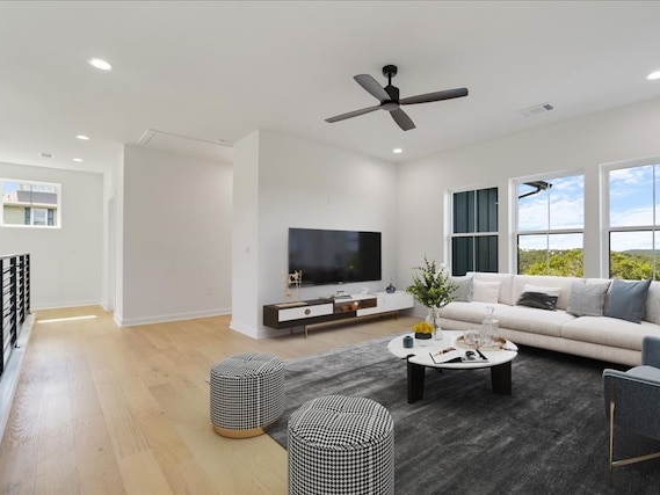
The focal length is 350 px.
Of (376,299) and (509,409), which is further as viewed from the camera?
(376,299)

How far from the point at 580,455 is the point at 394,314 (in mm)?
4255

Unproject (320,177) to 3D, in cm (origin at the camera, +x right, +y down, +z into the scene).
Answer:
(-14, -112, 569)

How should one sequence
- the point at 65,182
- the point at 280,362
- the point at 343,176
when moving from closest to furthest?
the point at 280,362 < the point at 343,176 < the point at 65,182

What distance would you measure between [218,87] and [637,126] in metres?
4.79

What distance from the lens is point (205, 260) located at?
21.4ft

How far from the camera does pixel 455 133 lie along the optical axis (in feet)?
16.8

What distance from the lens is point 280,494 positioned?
1780 millimetres

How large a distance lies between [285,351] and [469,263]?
346 centimetres

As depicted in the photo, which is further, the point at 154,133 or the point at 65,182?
the point at 65,182

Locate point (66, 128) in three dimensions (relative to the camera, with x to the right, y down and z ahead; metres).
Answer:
(-3.64, -1.66, 5.04)

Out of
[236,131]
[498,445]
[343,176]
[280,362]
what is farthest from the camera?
[343,176]

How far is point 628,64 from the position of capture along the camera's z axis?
10.3ft

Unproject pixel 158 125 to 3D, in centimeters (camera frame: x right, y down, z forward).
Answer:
(-232, -166, 489)

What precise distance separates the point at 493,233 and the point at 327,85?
11.7ft

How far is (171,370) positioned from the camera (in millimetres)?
3625

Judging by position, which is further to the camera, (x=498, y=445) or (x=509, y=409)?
(x=509, y=409)

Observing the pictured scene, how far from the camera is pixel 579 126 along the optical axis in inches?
175

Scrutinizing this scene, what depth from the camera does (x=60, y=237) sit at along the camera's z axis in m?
7.56

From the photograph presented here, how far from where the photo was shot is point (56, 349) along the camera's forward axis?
445 centimetres

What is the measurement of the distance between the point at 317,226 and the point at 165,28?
334cm

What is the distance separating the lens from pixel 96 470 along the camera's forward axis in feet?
6.63

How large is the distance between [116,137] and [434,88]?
4.63 m
